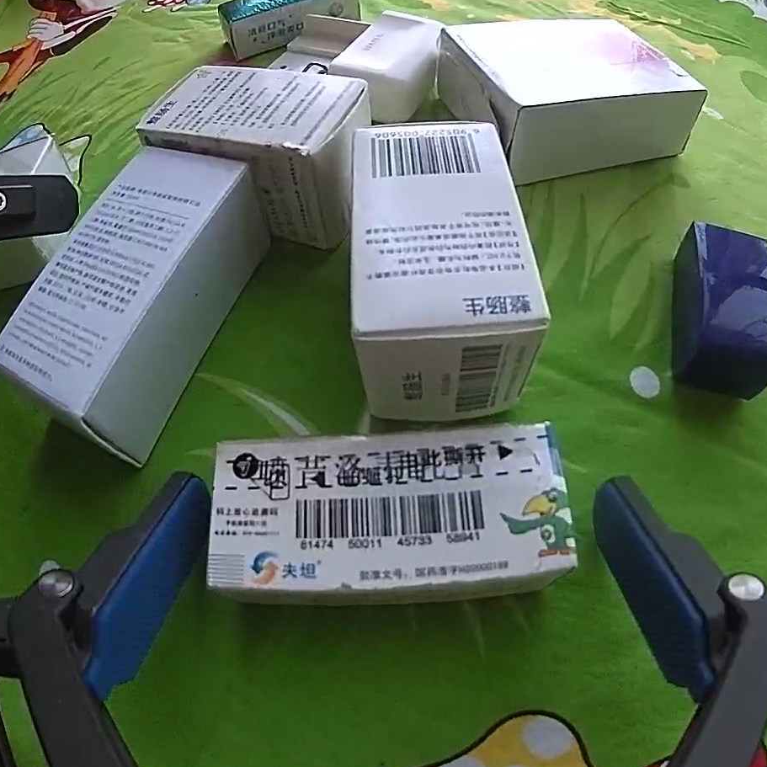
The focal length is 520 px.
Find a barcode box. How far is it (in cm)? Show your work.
Location: (448, 293)
Endpoints: (351, 276), (536, 266)
Span in pixels = √((536 − 351)² + (276 − 266)²) = 185 px
Physical span ≈ 3.9 cm
Depth = focal length × physical span ÷ span in pixels = 520 × 3.9 ÷ 185 = 11.0 cm
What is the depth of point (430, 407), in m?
0.12
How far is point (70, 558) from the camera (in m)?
0.11
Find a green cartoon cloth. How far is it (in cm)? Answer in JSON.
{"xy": [308, 745], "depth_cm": 9.0}
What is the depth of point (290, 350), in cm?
14.4
